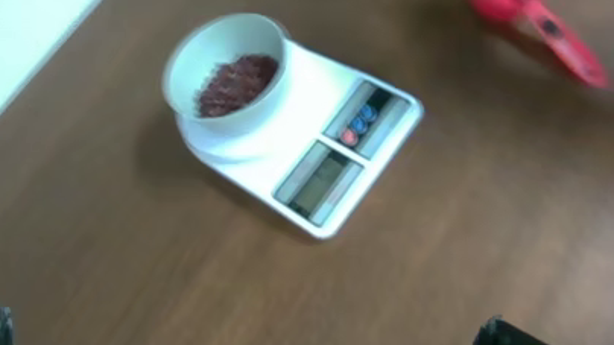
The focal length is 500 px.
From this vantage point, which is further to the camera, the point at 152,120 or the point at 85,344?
the point at 152,120

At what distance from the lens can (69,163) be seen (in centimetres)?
55.8

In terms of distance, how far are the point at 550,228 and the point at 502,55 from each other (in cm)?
17.0

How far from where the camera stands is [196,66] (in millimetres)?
480

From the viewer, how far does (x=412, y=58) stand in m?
0.496

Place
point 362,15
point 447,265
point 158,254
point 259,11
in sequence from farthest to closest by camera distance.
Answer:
point 259,11
point 362,15
point 158,254
point 447,265

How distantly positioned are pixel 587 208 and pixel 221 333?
0.987ft

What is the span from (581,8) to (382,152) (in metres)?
0.227

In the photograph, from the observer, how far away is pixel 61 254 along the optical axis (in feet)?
1.637

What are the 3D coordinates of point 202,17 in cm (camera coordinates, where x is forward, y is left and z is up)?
(61.5, 13.3, 19.7)

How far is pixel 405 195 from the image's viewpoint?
0.431m

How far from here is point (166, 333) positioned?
0.426m

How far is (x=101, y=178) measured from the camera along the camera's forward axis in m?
0.534

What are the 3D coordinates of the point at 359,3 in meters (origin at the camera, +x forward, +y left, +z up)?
(0.550, -0.056, 0.185)

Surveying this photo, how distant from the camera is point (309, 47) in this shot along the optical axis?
54.0cm

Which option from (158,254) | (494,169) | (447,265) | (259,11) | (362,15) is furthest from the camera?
(259,11)

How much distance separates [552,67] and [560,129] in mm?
63

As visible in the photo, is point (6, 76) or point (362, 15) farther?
point (6, 76)

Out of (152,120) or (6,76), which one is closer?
(152,120)

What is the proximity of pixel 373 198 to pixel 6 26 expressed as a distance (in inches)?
21.12

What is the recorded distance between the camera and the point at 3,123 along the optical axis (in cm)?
63.0

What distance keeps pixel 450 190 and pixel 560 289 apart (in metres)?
0.105

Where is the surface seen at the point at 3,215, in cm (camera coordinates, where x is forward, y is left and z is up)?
(54.9, 36.1, -5.1)
